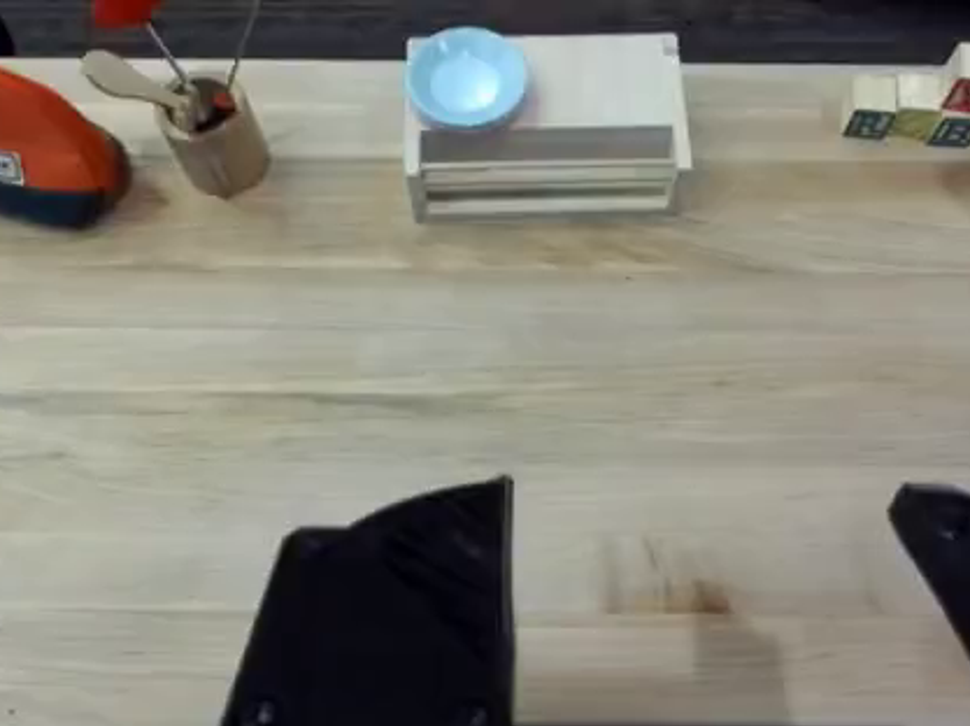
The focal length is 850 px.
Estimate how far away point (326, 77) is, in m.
0.636
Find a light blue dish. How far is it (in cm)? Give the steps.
Pixel: (468, 68)
Endpoints: (405, 79), (526, 79)
Size in the image = 526 - 405 = 121 px
Actual size ≈ 7.8 cm
Depth = focal length · actual size / size in the image = 850 · 7.8 / 121 = 54.8 cm
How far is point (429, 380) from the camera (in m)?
0.549
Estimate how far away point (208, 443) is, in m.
0.535
